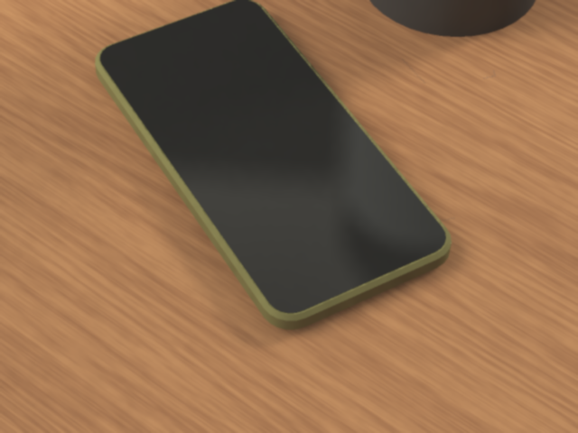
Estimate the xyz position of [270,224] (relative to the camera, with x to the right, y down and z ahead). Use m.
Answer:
(-0.007, 0.003, 0.550)

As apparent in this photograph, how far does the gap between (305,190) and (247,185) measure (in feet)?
0.069

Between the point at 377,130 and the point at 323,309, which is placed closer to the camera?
the point at 323,309

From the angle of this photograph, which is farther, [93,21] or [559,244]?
[93,21]

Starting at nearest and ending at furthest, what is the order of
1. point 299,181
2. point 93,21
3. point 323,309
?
point 323,309, point 299,181, point 93,21

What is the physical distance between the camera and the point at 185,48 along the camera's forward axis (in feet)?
1.997

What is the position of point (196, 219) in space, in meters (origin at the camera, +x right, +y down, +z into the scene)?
(-0.033, 0.001, 0.559)

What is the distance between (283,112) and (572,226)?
0.116 meters

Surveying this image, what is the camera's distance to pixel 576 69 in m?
0.616

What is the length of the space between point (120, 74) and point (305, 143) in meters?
0.079

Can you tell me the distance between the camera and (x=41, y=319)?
0.531 metres

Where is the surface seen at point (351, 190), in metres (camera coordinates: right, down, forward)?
(0.023, -0.009, 0.561)

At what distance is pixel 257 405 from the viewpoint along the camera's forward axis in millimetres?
510

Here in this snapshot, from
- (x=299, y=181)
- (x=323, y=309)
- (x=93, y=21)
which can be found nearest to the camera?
(x=323, y=309)

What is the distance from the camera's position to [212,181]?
563mm

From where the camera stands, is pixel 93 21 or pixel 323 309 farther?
pixel 93 21

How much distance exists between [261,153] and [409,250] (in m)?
0.069

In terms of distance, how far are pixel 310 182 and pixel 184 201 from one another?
0.151 ft

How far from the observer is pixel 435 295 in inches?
21.30

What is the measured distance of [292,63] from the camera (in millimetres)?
604

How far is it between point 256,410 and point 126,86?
151mm

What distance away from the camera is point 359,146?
57.6 centimetres

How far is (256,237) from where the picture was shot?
546 mm
